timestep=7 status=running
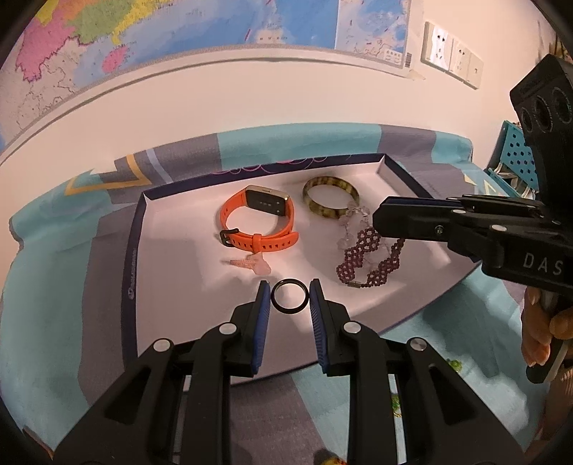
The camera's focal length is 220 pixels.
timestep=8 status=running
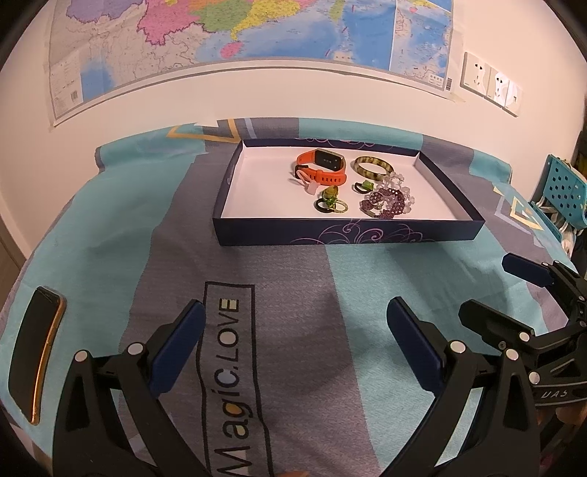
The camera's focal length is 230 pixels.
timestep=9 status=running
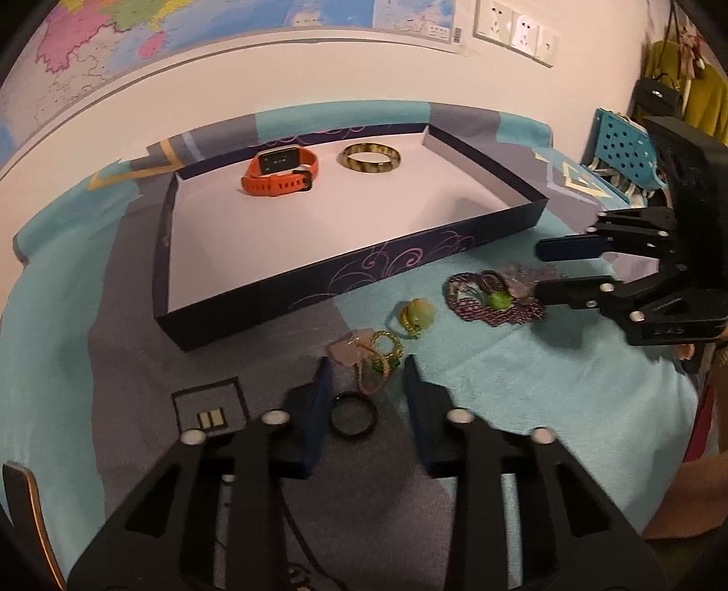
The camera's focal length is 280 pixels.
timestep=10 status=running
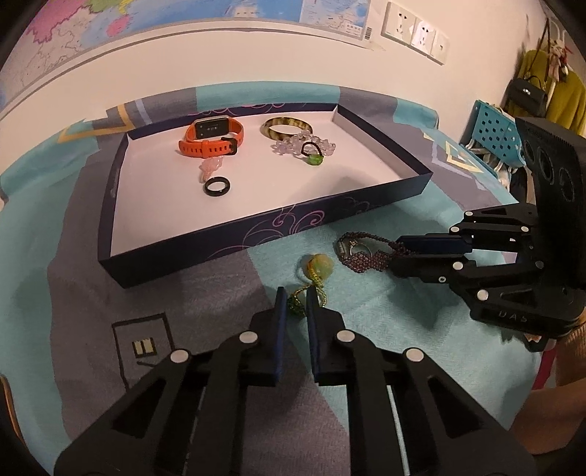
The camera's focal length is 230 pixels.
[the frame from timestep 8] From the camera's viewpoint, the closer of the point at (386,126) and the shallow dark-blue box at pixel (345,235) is the shallow dark-blue box at pixel (345,235).
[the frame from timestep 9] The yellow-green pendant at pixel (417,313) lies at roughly 143 millimetres from the camera.
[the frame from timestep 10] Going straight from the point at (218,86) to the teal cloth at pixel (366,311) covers 342 millimetres.
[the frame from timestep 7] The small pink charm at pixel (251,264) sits 170 millimetres from the camera.
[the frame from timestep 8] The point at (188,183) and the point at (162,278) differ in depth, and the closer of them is the point at (162,278).
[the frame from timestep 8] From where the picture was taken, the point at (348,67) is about 300 millimetres away.
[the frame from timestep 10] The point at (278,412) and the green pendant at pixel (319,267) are 89 millimetres apart.
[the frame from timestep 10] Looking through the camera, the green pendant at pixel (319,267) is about 137 millimetres away.
